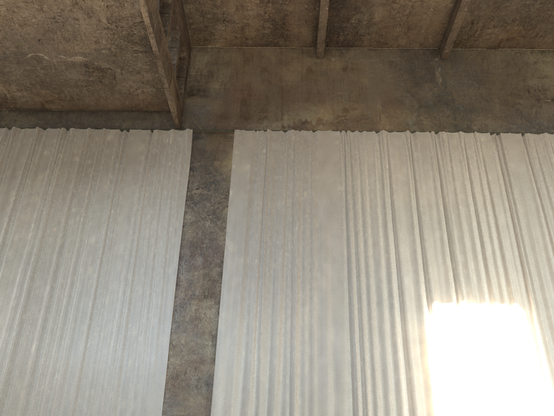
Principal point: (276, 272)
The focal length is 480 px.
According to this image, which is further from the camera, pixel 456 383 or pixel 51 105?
pixel 51 105

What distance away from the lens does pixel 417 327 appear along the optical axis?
9.16m

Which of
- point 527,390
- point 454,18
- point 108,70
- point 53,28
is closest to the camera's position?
point 527,390

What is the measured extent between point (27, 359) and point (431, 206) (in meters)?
8.70

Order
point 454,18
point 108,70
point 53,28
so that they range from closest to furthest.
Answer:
point 53,28, point 108,70, point 454,18

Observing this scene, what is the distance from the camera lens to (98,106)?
11.5 metres

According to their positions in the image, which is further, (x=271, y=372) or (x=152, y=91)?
(x=152, y=91)

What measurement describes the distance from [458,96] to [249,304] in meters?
7.44

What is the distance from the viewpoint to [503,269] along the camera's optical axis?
9670 millimetres

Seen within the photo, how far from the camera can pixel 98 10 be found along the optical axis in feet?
29.9

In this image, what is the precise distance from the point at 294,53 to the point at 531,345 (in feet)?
29.4

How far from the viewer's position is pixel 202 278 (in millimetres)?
9776

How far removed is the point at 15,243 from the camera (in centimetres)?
994

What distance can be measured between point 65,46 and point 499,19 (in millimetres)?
10059

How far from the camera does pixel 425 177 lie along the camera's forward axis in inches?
416

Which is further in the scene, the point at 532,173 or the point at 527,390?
the point at 532,173

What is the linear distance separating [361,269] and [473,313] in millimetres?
2312

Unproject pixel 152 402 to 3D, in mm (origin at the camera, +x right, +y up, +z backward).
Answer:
(-2248, -2357, -8607)

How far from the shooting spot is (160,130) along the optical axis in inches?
439

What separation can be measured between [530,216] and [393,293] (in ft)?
11.7

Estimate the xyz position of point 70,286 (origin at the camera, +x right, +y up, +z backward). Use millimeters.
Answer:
(-4151, -279, -9538)

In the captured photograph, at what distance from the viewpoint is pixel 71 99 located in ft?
37.0

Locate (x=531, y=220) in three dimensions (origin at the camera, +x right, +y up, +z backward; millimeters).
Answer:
(5379, 1104, -10069)
